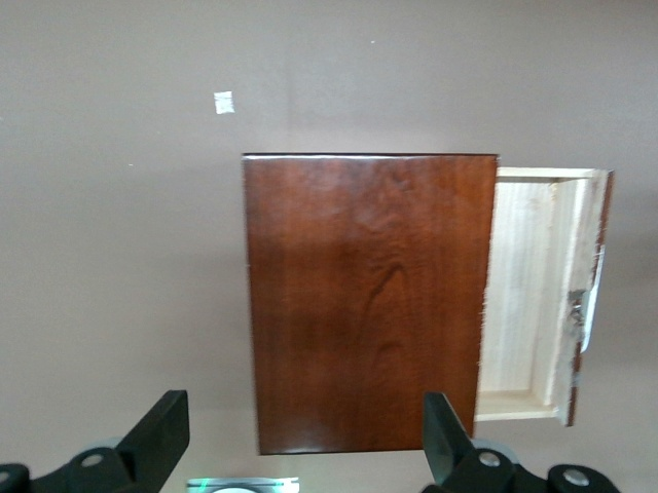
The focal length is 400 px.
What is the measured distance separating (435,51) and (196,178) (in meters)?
0.391

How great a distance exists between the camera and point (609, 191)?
17.51 inches

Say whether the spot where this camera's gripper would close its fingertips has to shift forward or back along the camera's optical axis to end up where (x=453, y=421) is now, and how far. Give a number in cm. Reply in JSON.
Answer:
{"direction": "back", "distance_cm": 3.9}

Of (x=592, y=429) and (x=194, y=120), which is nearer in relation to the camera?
(x=194, y=120)

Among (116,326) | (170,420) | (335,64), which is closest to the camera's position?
(170,420)

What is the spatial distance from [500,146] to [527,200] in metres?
0.138

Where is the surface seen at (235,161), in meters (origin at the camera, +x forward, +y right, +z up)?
(0.587, -0.142, 0.132)

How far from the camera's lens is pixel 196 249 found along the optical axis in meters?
0.613

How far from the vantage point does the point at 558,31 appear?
0.570 metres

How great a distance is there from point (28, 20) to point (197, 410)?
62.3cm

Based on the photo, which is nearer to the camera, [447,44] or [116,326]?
[447,44]

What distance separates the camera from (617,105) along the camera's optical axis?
597 mm

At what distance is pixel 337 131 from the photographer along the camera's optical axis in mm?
583

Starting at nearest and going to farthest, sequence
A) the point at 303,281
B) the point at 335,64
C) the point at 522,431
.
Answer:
1. the point at 303,281
2. the point at 335,64
3. the point at 522,431

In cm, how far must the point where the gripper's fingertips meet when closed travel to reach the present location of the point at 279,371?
28.8

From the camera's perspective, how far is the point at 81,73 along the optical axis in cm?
54.9

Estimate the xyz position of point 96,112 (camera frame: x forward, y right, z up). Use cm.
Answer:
(56.2, -33.6, 19.7)

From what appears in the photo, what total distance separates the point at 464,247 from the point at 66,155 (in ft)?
1.846

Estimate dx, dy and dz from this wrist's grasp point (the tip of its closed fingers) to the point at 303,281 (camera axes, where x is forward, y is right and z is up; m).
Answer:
(0.253, -0.019, 0.030)

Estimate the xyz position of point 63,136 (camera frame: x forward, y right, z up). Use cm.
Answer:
(56.6, -38.6, 16.5)

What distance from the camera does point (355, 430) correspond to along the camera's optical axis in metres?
0.461

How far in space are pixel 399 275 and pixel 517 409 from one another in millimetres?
270

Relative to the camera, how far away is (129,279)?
617 millimetres

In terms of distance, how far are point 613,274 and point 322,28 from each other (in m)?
0.605

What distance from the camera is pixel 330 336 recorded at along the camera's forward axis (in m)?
0.433

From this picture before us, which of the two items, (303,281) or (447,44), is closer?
(303,281)

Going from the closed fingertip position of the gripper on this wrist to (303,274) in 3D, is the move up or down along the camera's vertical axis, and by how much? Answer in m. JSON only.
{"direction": "up", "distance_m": 0.037}
